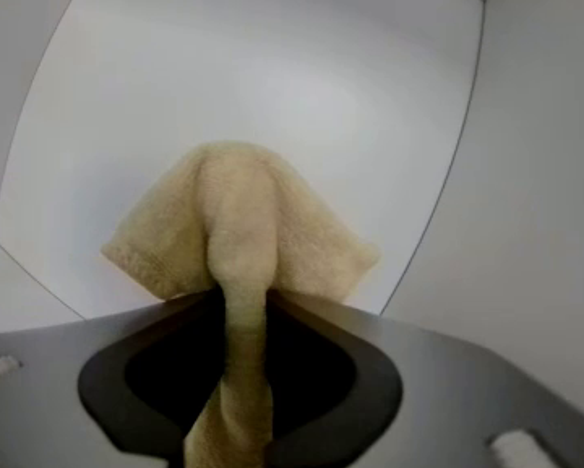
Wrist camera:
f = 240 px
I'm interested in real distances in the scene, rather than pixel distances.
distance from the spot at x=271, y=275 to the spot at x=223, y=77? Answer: 9.5 centimeters or so.
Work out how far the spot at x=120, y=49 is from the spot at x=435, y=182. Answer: Roughly 18.1 centimeters in a straight line.
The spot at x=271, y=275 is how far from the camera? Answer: Maybe 11.0 centimeters.
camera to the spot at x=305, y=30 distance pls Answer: It's roughly 9.2 centimeters from the lens.
